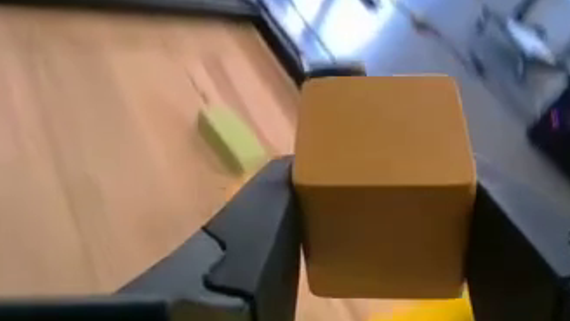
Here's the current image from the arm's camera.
Operator: If the camera wanted to lean toward the orange block at [384, 163], which way would it lean, left or right?
Robot: right
Operator: If the arm was aimed at the green block at [226, 132] but stopped at the orange block at [384, 163], on which side of its target did it miss, left or right?
Robot: right
